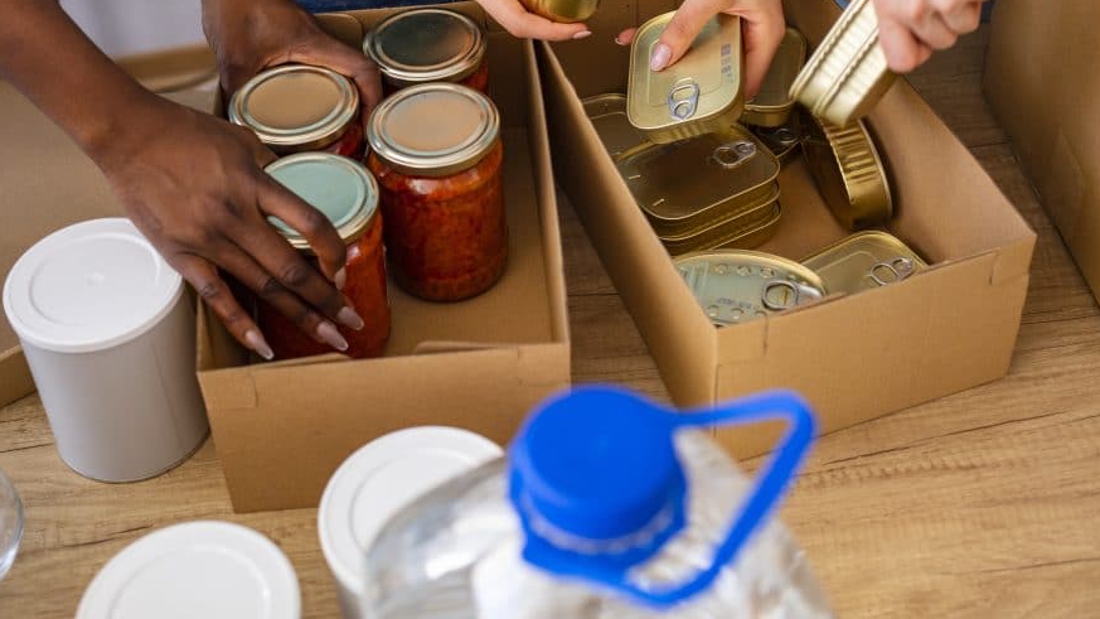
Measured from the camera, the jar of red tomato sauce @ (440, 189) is 1.00 m away.
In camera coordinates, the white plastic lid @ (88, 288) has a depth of 0.93 m.
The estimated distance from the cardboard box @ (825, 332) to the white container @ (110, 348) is 0.37 m.
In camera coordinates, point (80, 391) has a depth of 0.92 m.
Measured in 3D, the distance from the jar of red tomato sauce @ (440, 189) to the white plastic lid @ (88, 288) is 0.20 m.
